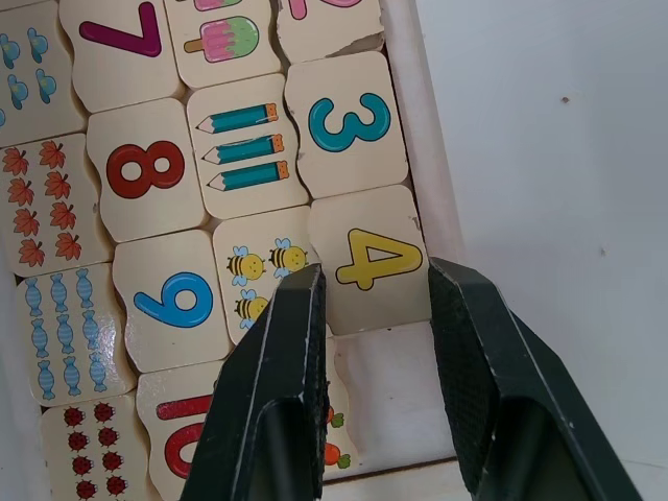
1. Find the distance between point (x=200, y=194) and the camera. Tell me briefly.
Approximately 0.108 metres.
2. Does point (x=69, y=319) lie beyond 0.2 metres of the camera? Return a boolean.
False
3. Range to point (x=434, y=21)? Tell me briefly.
Maybe 0.107 metres.
